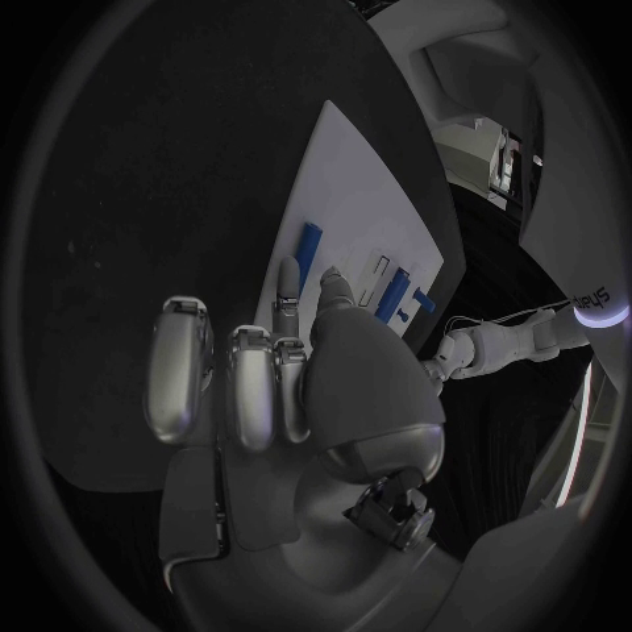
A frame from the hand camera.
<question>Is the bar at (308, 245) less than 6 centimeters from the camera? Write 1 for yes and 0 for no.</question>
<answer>0</answer>
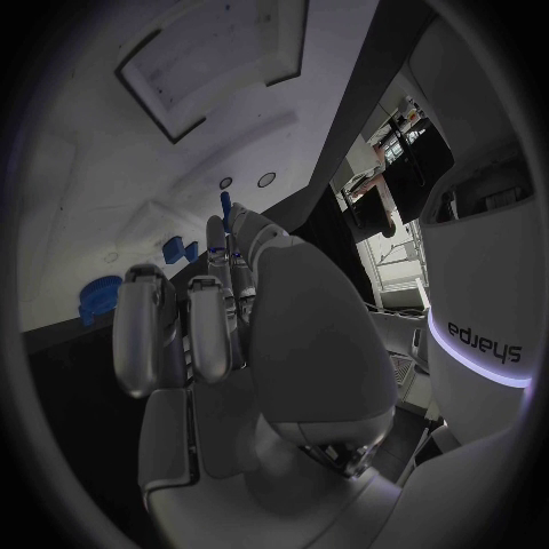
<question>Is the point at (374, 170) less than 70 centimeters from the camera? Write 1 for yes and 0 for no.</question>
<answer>0</answer>
